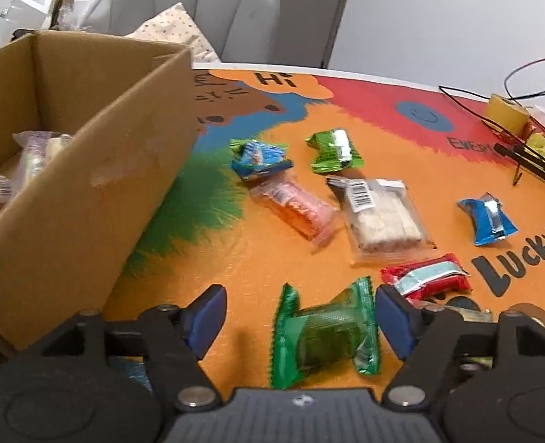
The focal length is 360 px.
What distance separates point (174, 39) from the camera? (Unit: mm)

about 855 mm

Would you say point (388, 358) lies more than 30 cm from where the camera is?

no

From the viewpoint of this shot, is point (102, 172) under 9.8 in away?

yes

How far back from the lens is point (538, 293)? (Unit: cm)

about 24.7 cm

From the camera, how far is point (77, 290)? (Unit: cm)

about 13.4 cm

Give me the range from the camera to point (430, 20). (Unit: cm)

about 114.0 cm

